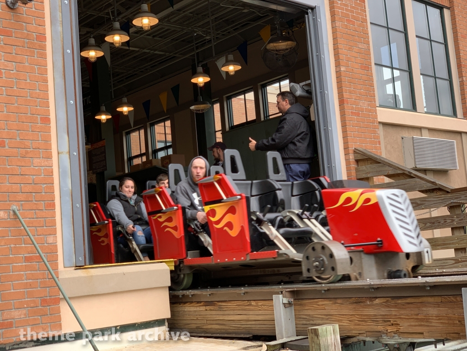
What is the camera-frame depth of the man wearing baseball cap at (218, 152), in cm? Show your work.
Edges: (216, 141), (216, 165)
True size parallel to the image plane: about 35.3 cm
Apparent size = 165 - 141 = 24 px
Focal length: about 580 px
Depth = focal length * true size / apparent size = 580 * 35.3 / 24 = 853.1 cm
